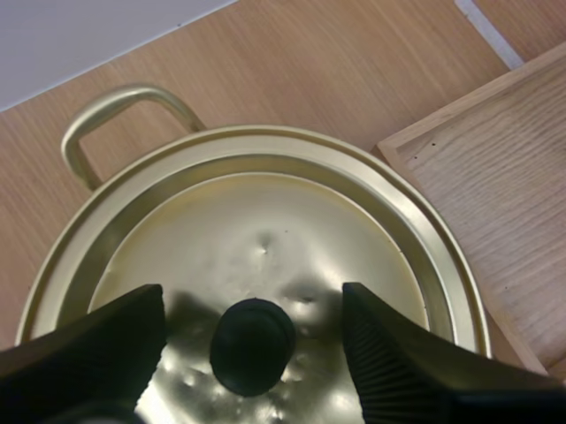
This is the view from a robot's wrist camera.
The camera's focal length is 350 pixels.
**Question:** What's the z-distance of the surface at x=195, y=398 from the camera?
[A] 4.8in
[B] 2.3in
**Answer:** [A] 4.8in

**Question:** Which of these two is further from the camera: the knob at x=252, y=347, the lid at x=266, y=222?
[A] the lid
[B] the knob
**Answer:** [A] the lid

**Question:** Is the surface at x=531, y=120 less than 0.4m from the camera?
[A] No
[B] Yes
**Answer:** [B] Yes

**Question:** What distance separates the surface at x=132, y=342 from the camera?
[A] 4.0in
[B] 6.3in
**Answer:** [A] 4.0in

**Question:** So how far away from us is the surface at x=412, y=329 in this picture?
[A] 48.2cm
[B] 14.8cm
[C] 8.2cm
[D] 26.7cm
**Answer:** [C] 8.2cm

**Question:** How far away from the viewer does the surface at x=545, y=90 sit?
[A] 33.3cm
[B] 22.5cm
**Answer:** [B] 22.5cm

